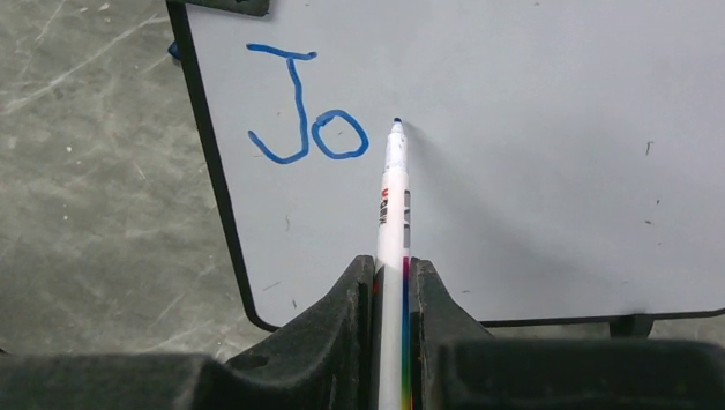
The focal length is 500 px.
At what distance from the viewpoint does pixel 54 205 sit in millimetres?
332

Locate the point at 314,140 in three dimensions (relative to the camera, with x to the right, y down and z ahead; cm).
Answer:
(-1.9, -2.7, 21.2)

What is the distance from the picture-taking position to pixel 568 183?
22.3cm

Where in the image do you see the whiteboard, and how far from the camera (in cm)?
[587, 109], 19.8 cm

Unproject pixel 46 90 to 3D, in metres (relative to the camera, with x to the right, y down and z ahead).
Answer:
(-0.204, -0.074, 0.348)

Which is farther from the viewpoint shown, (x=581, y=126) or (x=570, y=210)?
(x=570, y=210)

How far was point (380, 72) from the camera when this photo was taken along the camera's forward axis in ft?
0.629

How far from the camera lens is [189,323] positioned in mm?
316

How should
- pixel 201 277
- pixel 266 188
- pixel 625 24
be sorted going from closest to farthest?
1. pixel 625 24
2. pixel 266 188
3. pixel 201 277

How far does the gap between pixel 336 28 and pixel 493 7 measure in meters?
0.056

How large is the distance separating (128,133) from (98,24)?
8.1 cm

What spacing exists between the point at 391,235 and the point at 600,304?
0.193 metres

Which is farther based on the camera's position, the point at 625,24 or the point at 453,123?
the point at 453,123

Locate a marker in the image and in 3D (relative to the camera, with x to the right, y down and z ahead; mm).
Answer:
(393, 207), at (10, 1, 157)

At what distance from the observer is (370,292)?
11.9 centimetres

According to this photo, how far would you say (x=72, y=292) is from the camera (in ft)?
1.051

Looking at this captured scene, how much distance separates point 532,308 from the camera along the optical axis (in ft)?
0.924

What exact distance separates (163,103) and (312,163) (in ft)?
0.574

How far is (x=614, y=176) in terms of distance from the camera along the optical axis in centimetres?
22.0
